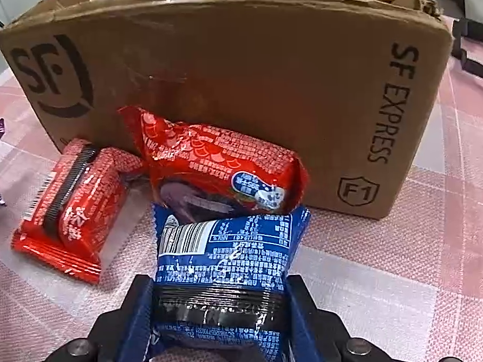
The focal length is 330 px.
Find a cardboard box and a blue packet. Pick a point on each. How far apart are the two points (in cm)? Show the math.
Cardboard box: at (335, 79), depth ≈ 9.7 cm
Blue packet: at (221, 272), depth ≈ 10.4 cm
Offset in the image plane ≈ 7.2 cm
Depth offset = 10.4 − 9.7 = 0.7 cm
Total distance = √(offset in the image plane² + depth offset²) = √(7.2² + 0.7²) = 7.2 cm
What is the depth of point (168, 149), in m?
0.12
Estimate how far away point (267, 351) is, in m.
0.09
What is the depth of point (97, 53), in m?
0.12
